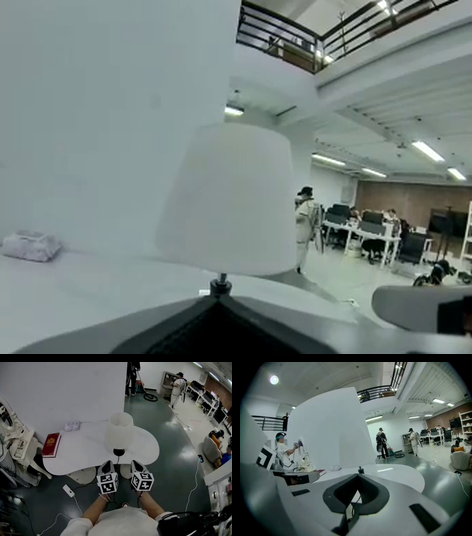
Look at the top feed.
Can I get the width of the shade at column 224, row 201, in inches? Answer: The shade at column 224, row 201: about 6.6 inches.
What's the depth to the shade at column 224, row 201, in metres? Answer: Depth: 0.236 metres.
